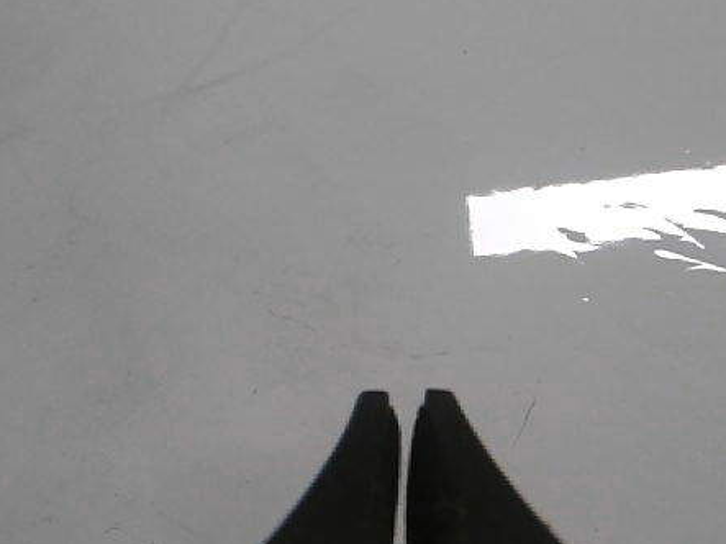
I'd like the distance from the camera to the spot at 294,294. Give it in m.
0.271 m
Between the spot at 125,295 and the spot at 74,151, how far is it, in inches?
2.5 in
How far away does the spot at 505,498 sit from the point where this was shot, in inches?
3.3 in
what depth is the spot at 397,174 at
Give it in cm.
28.4 cm
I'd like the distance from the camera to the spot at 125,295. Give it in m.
0.279 m
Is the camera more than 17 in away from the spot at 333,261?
no
